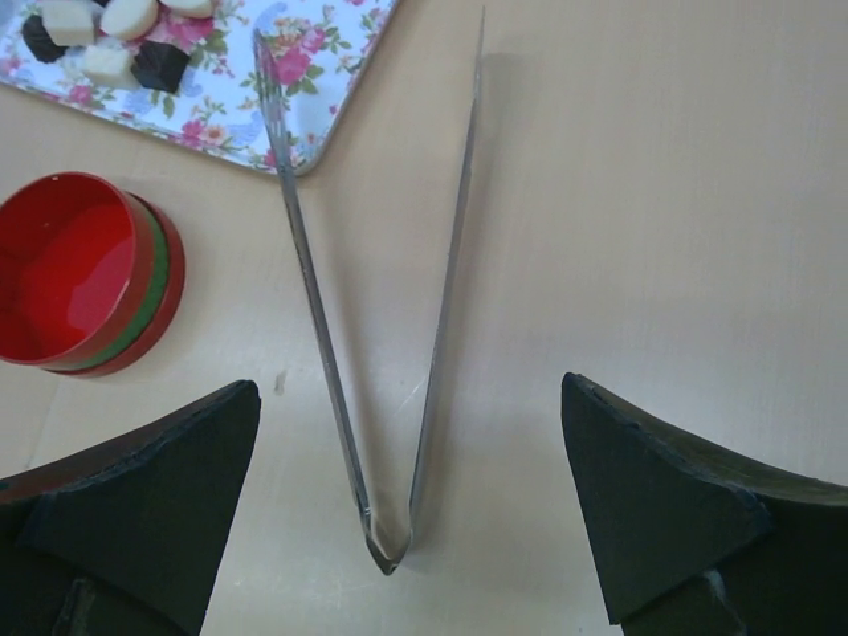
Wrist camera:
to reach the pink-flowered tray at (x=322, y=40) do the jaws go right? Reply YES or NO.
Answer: NO
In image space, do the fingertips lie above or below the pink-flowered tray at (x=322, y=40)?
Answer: below
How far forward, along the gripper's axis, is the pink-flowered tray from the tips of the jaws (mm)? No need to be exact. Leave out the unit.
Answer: 249
